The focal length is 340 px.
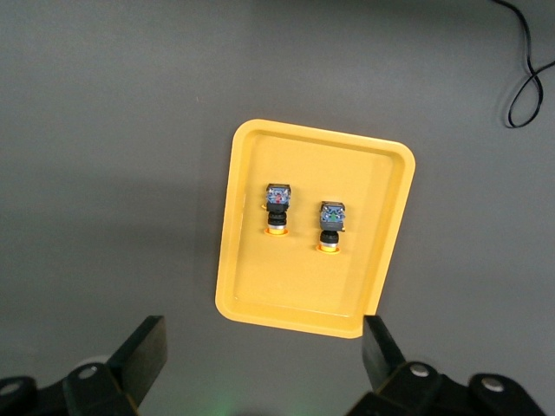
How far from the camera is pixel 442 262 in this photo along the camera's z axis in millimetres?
546

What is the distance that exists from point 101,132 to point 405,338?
0.611 m

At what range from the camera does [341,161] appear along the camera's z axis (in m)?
0.505

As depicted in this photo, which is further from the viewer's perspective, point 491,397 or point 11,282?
point 11,282

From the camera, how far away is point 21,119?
1.680ft

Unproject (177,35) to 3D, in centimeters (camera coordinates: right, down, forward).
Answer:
(-14.4, -24.5, 46.8)

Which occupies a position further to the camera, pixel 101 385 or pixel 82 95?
pixel 82 95

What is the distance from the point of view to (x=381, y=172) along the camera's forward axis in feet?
1.663

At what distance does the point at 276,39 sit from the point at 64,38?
304mm

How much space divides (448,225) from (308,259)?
0.751 feet

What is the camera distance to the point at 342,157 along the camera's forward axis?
1.651 ft

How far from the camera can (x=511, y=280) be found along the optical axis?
550 millimetres

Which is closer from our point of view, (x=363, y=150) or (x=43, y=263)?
(x=363, y=150)

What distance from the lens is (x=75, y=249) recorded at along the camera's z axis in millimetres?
571

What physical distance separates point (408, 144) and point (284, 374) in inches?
18.30

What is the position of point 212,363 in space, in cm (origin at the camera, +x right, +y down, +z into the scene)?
(-12.6, 29.0, 62.7)

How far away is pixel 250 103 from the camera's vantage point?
19.27 inches

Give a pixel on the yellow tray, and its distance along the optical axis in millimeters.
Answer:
(295, 295), 575 millimeters
